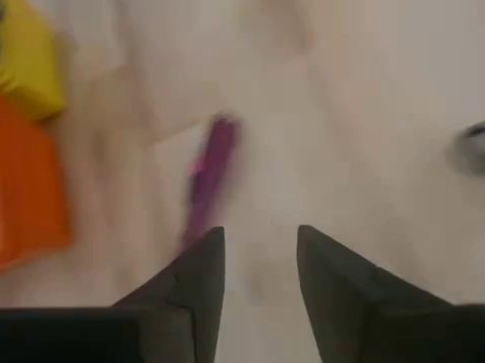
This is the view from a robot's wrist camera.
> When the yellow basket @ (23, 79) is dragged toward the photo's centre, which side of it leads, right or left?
right
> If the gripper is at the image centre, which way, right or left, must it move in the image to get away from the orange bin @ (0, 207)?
right
